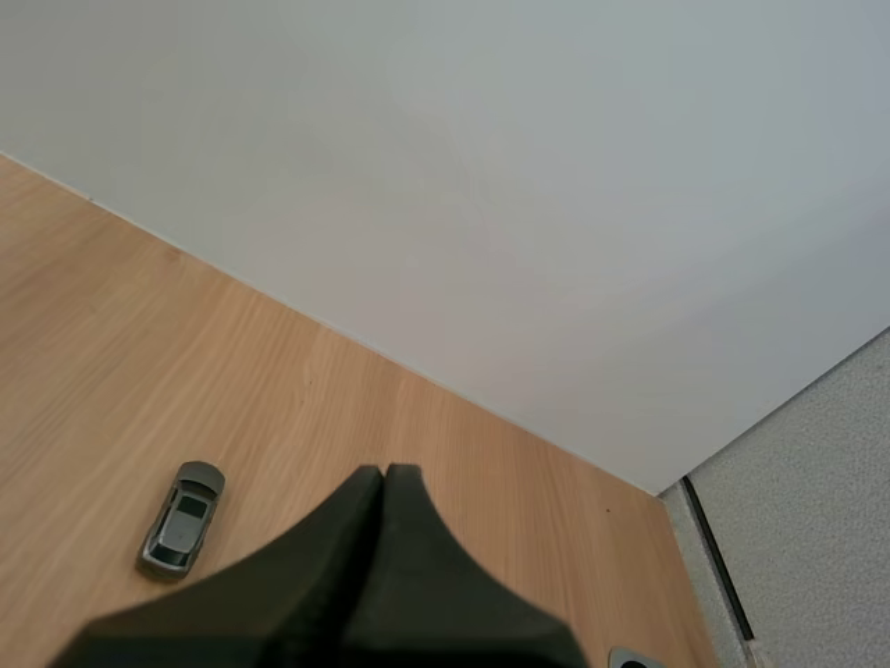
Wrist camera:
**I'm about to grab the car. How wide is it? I need it in centimeters. Tell me briefly.**
Somewhere near 2.5 cm.

**In the real world, how long is the car? I need it in centimeters. Tell me briefly.**
Looks like 6.4 cm.

**Work out how far the car is from the camera's viewpoint. I need it in centimeters. Tell me briefly.**
Depth: 26.2 cm.

